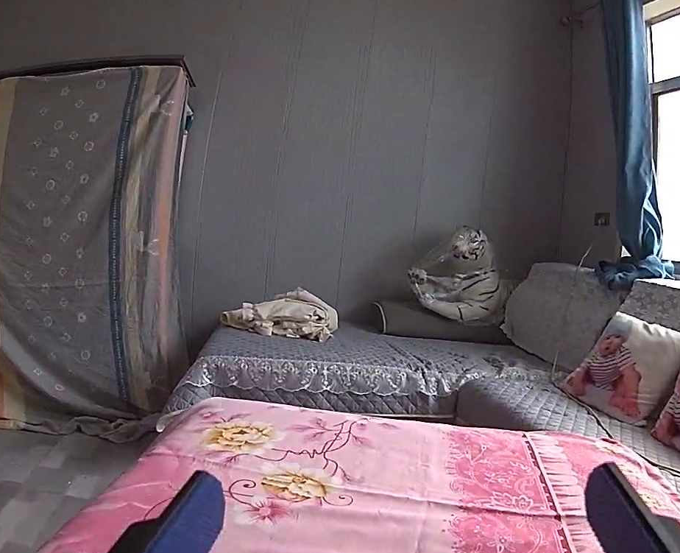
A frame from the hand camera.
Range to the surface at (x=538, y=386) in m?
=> 1.48
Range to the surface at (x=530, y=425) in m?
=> 1.09
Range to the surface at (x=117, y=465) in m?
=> 1.52
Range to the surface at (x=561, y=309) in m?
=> 1.98
